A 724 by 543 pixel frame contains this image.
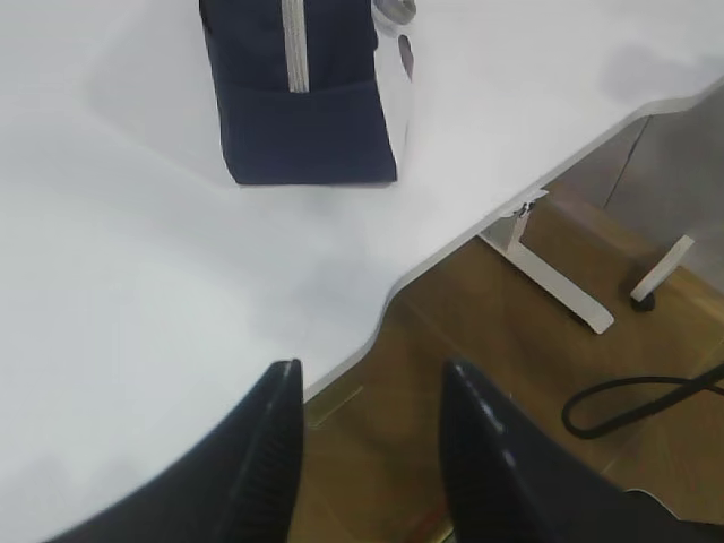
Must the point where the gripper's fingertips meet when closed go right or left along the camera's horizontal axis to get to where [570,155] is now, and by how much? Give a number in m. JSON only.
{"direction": "right", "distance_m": 0.189}

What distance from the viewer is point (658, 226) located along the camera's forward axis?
1474mm

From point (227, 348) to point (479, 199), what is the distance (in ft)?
0.80

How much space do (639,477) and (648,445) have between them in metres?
0.08

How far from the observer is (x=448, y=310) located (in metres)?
1.45

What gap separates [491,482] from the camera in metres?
0.08

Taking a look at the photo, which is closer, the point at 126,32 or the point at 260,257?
the point at 260,257

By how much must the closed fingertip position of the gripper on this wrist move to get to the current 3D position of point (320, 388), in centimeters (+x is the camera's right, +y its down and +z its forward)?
(-3.1, 6.1, 26.2)

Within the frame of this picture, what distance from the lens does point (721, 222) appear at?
1.33 m

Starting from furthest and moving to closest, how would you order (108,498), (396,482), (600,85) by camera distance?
(396,482) > (600,85) > (108,498)

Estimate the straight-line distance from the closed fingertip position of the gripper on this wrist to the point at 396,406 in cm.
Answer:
121.4

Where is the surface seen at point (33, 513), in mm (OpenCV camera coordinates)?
(-188, 149, 321)

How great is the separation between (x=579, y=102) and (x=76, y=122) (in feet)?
1.62

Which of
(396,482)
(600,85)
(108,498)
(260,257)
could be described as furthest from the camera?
(396,482)

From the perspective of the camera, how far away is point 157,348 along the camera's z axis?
388mm

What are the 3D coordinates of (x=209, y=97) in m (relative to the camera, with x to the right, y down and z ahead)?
(-0.154, -0.157, 0.565)

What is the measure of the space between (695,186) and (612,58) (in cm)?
88.3

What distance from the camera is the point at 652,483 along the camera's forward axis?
1.21m

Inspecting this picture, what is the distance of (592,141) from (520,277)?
1025 mm

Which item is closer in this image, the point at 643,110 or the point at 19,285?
the point at 19,285

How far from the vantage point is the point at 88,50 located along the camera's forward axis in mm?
613

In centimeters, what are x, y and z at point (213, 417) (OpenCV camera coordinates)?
(-9.5, 10.5, 35.7)

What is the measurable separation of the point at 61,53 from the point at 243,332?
42.1 centimetres

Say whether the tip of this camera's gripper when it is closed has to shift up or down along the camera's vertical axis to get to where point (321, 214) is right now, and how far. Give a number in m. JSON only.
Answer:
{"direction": "up", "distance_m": 0.065}

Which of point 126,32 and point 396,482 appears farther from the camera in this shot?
point 396,482

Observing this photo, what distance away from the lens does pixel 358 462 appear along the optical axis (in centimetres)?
121.2

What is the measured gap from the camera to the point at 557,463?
79mm
